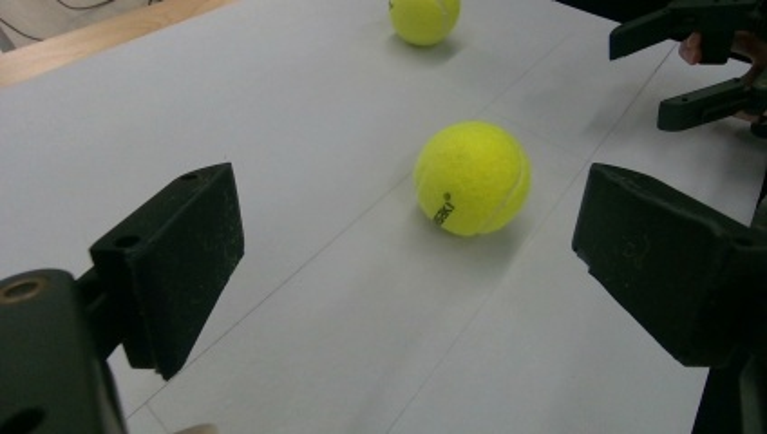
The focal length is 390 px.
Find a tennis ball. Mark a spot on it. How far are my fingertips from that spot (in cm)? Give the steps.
Where the fingertips would meet: at (400, 199), depth ≈ 10.8 cm
Tennis ball: at (473, 165), depth ≈ 20.1 cm
Forward = object depth - fingertip depth = 20.1 - 10.8 = 9.3 cm
Right of the fingertips ≈ 4.1 cm
Down from the fingertips ≈ -2.2 cm
Total distance = √(forward² + right² + down²) = √(9.3² + 4.1² + (-2.2)²) = 10.4 cm
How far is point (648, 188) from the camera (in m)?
0.079
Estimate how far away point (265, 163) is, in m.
0.273
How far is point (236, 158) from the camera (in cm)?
27.5
